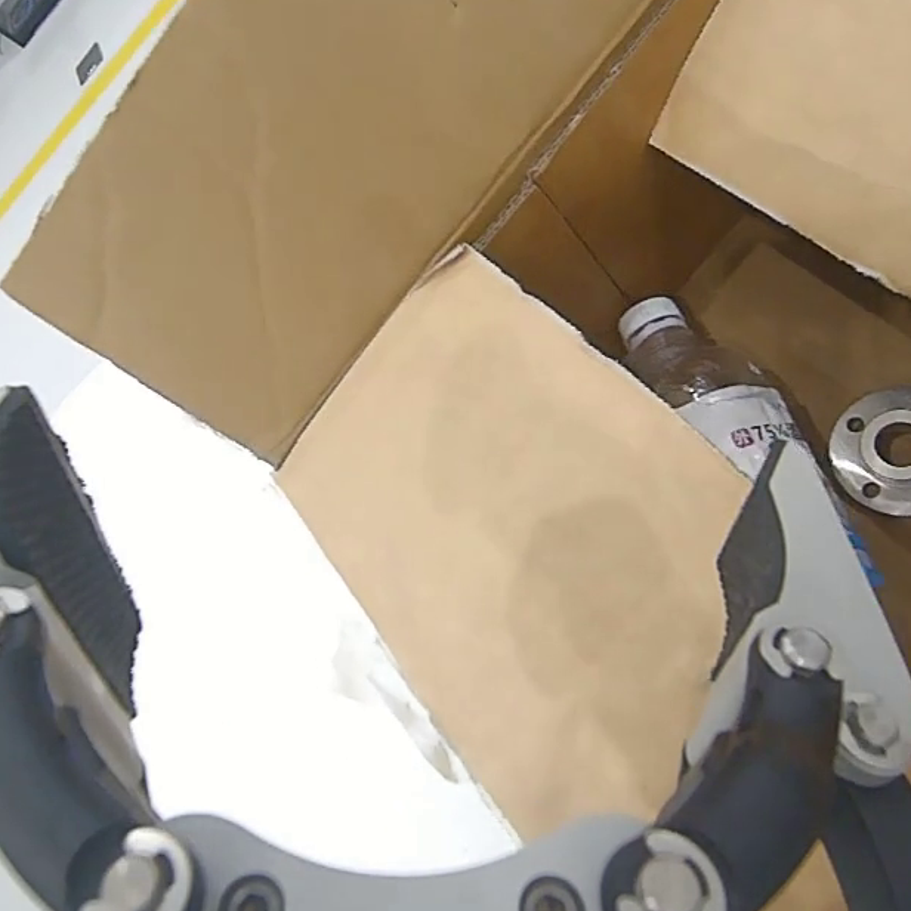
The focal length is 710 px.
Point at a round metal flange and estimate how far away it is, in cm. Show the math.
Location: (904, 453)
Edge pixels: (904, 388), (904, 516)
Size in the image = 516 - 388 = 128 px
Actual size ≈ 5.7 cm
Distance from the camera = focal length · actual size / size in the image = 710 · 5.7 / 128 = 31.6 cm
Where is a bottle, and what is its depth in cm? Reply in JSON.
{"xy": [720, 392], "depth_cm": 29.1}
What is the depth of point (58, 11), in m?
2.375
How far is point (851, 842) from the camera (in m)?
0.078
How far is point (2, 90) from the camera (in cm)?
245.4
